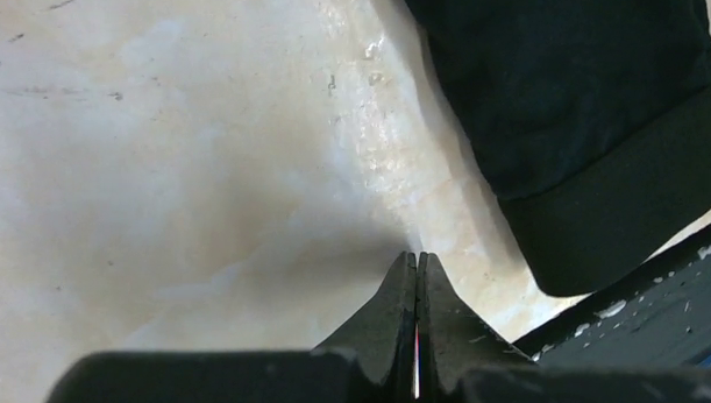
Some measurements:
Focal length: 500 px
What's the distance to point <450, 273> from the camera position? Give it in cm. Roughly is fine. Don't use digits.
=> sixteen centimetres
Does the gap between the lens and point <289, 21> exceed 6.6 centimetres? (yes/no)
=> yes
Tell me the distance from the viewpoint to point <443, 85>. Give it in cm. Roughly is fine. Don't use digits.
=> fourteen centimetres
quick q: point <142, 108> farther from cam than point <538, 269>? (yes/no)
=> no
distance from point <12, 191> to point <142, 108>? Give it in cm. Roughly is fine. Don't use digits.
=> three centimetres
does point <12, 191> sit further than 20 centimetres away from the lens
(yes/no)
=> no
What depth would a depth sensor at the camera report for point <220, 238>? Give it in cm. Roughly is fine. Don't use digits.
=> thirteen centimetres
